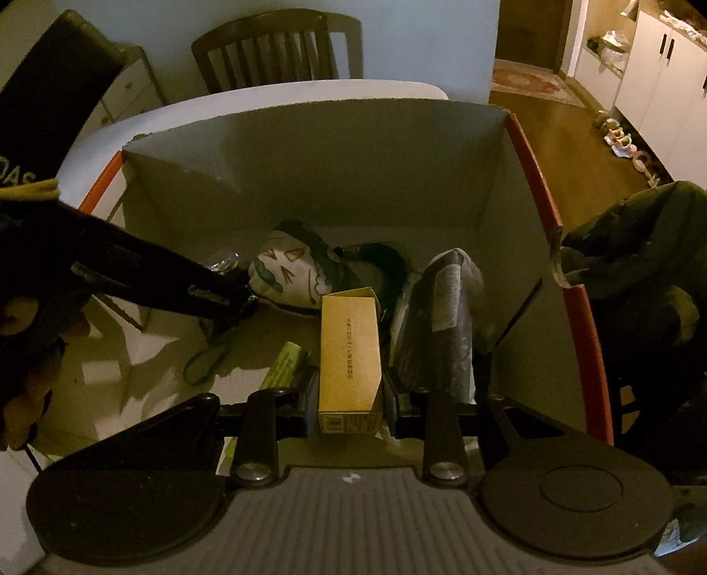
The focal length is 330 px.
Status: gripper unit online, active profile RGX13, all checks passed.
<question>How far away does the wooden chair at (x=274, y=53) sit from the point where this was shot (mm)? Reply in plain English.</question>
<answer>Approximately 821 mm.</answer>
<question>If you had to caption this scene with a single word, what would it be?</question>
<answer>Grasping</answer>
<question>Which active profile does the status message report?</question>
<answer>RGX13</answer>
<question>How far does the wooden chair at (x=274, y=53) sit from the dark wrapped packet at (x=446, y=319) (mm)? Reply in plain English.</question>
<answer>Just about 1065 mm.</answer>
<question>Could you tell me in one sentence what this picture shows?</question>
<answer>A black gripper holds a small yellow carton over an open cardboard box containing a few assorted items, with a chair and a room in the background.</answer>
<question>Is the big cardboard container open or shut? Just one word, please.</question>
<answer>Open</answer>
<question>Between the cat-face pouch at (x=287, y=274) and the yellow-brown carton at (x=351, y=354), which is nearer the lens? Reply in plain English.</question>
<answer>The closer one is the yellow-brown carton.</answer>
